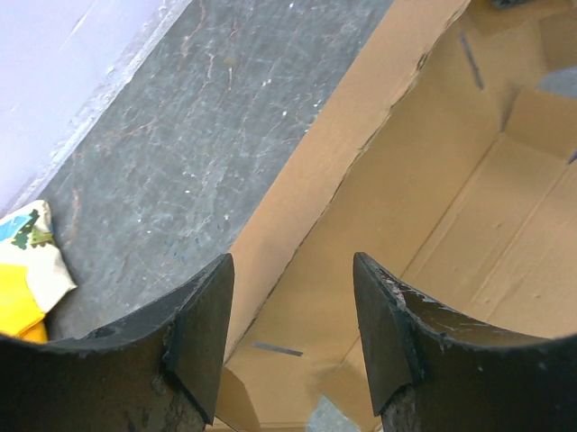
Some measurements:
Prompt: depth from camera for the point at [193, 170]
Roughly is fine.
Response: 44cm

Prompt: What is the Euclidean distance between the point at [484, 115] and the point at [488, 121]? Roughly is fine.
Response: 1cm

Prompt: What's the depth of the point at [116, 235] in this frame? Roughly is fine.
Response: 46cm

